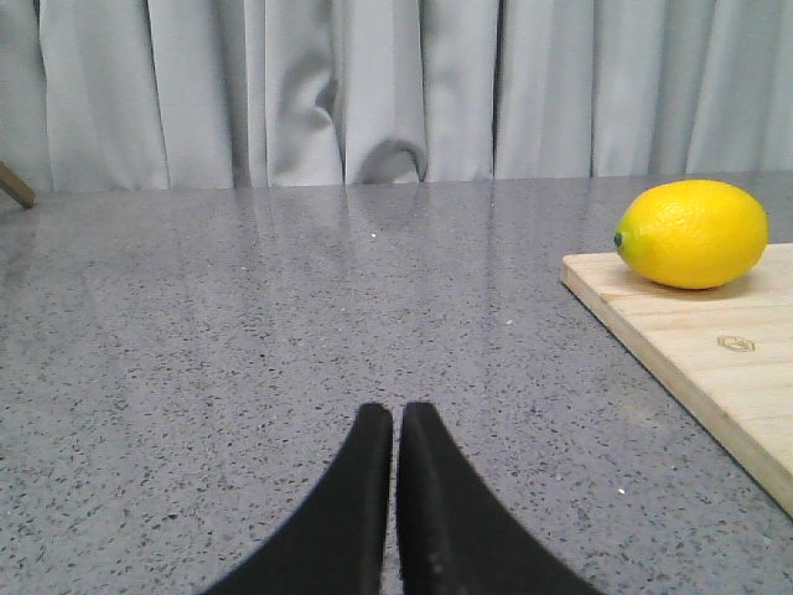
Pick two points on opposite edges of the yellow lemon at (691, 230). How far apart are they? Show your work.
True size ~ 6.3 cm
Edge pixels: (691, 180), (691, 288)
Apparent size = 288 - 180 = 108 px
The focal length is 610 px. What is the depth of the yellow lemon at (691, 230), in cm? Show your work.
Distance from the camera = focal length * true size / apparent size = 610 * 6.3 / 108 = 35.6 cm
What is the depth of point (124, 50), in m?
0.65
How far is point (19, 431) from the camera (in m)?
0.28
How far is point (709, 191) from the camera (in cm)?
34.9
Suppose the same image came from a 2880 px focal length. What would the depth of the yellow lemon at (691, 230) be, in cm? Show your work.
Distance from the camera = focal length * true size / apparent size = 2880 * 6.3 / 108 = 168.0 cm
